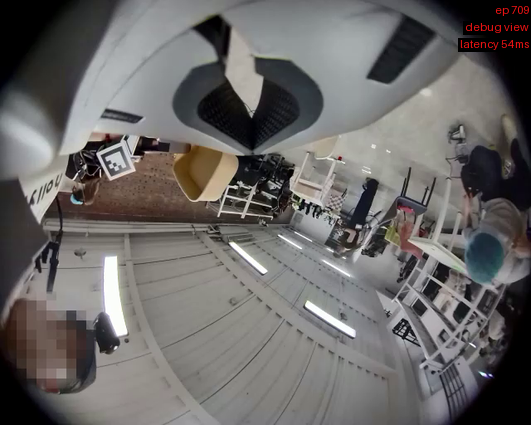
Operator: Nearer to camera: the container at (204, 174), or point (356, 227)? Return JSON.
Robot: {"answer": "container at (204, 174)"}
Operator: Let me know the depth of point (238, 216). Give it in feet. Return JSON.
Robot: {"answer_ft": 14.8}
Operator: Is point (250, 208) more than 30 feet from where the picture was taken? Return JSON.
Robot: {"answer": false}
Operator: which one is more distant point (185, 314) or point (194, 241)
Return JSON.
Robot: {"answer": "point (194, 241)"}
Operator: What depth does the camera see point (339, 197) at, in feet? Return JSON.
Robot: {"answer_ft": 9.5}
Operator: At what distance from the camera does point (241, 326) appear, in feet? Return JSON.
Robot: {"answer_ft": 4.8}
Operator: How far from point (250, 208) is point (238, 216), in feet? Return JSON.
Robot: {"answer_ft": 2.0}
